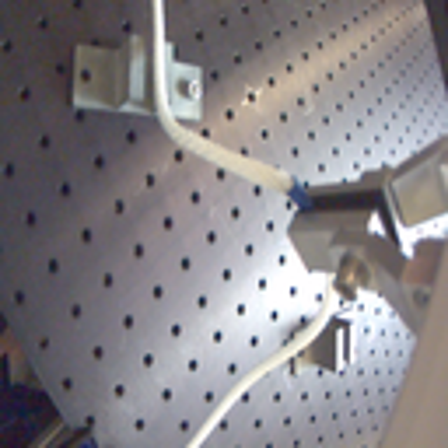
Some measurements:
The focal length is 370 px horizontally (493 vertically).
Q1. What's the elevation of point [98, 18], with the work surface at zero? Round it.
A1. Relative to the work surface, the height of point [98, 18] is 0 cm.

